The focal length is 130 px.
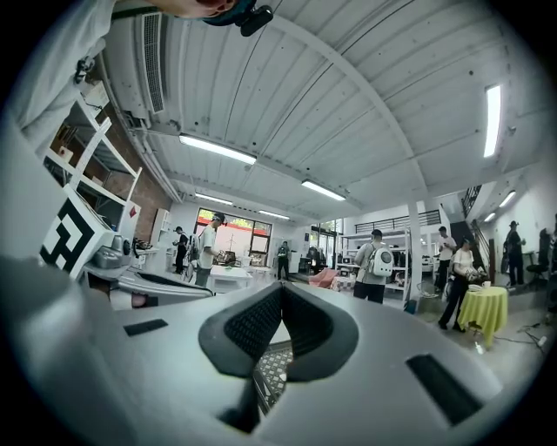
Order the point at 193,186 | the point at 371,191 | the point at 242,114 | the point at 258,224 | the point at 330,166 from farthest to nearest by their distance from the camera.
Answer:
the point at 258,224
the point at 193,186
the point at 371,191
the point at 330,166
the point at 242,114

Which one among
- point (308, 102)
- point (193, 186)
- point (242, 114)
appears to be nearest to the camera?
point (308, 102)

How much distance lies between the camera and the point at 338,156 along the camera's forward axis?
2061 mm

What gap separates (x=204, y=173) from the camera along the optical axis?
3.079m

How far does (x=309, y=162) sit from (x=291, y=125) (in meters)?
0.867

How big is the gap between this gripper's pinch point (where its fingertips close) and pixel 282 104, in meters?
1.903

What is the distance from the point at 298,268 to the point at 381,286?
4564mm

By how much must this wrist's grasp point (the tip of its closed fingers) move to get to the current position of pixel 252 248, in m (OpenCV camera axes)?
(-1.193, 1.185, 5.015)

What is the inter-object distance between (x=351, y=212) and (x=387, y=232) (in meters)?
1.632

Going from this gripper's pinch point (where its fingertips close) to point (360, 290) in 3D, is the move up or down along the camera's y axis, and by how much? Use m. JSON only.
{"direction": "down", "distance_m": 1.066}

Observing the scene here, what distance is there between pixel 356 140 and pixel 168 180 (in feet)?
14.421

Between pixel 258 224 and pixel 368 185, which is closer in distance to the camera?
pixel 368 185

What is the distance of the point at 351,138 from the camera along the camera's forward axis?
64.89 inches

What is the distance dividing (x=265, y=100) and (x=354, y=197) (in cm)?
315.8

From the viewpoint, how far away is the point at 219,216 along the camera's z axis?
6.406 feet

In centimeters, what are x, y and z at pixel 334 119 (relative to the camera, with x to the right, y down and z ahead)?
(68.4, -129.2, 141.5)

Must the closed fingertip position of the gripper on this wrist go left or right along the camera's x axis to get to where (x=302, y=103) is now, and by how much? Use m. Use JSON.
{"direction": "right", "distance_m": 0.247}

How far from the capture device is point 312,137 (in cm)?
176.7

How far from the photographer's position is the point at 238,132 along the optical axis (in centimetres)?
181.6

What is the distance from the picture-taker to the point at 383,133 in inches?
54.76

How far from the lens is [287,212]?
4636 mm

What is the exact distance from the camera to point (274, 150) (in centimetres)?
214.6

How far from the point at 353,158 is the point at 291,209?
2869 millimetres

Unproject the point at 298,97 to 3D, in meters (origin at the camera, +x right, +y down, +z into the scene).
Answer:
(0.182, -1.412, 1.211)

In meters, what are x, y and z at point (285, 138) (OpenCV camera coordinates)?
(0.038, -1.243, 1.872)

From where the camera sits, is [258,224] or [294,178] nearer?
[294,178]
